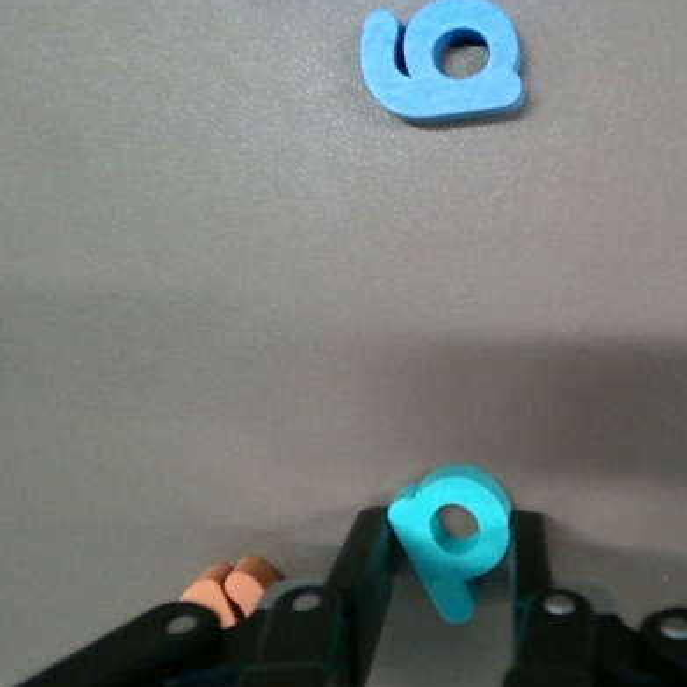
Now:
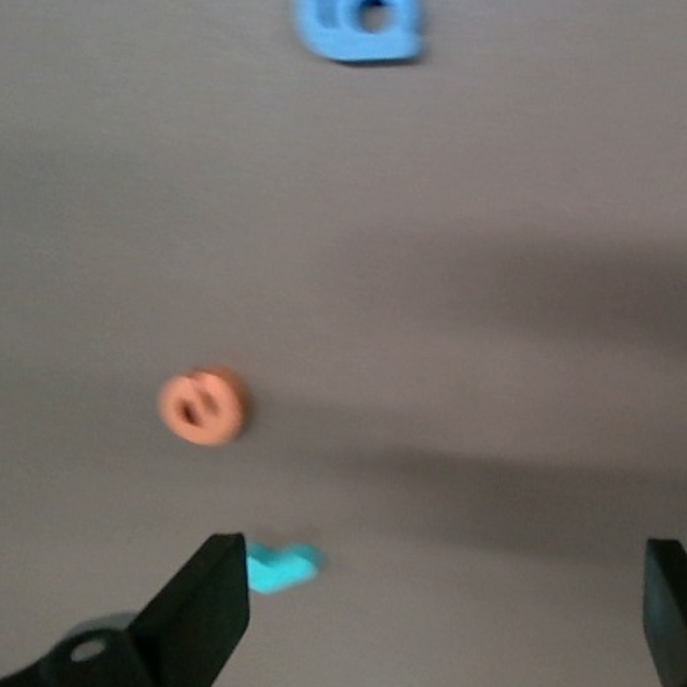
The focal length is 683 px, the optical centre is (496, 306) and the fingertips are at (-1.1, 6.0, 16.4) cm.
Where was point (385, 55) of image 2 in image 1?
[479, 104]
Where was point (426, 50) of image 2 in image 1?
[524, 96]
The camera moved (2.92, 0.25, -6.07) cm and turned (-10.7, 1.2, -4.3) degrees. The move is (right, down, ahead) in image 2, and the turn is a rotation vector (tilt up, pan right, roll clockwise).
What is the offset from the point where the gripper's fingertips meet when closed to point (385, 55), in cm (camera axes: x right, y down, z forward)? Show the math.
Match in image 1: (479, 104)
Lens distortion: small
Corrected for the turn = (479, 104) rotated by (10.7, -1.2, 4.3) degrees = (484, -46)
Disparity in y = -46 - 55 = -101 px
Pixels from centre = -46 - 306 = -352 px
Depth = (focal length · move down - pixels from centre · move ahead) / disparity = (683 · 0.25 - (-352) · (-6.07)) / (-101) = (170.75 - 2136.64) / (-101) = -1965.89 / (-101) = 19.5 cm
Right of the camera = (x - centre x) · depth / focal length = (385 - 496) · 19.5 / 683 = -3.2 cm
Down from the camera = (y - centre y) · depth / focal length = (55 - 306) · 19.5 / 683 = -7.2 cm
From the fingertips = (right, down, depth) - fingertips = (-3.2, -7.2, 19.5) - (-1.1, 6.0, 16.4) = (-2.1, -13.2, 3.1) cm
Between the fingers? no
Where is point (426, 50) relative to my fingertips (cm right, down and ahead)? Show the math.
Match in image 1: (524, 96)
Lens distortion: small
Corrected for the turn = (524, 96) rotated by (10.7, -1.2, 4.3) degrees = (533, -51)
Disparity in x = 533 - 426 = 107 px
Pixels from centre = 533 - 496 = 37 px
Depth = (focal length · move right - pixels from centre · move ahead) / disparity = (683 · 2.92 - 37 · (-6.07)) / 107 = (1994.36 - (-224.59)) / 107 = 2218.95 / 107 = 20.7 cm
Right of the camera = (x - centre x) · depth / focal length = (426 - 496) · 20.7 / 683 = -2.1 cm
Down from the camera = (y - centre y) · depth / focal length = (50 - 306) · 20.7 / 683 = -7.8 cm
From the fingertips = (right, down, depth) - fingertips = (-2.1, -7.8, 20.7) - (-1.1, 6.0, 16.4) = (-1.0, -13.8, 4.3) cm
Between the fingers? no
